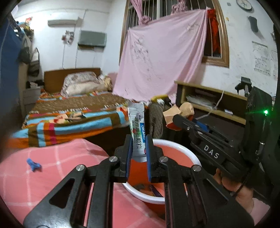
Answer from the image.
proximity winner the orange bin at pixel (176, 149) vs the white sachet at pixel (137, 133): white sachet
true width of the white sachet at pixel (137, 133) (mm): 17
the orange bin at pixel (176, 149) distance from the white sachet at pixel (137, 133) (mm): 334
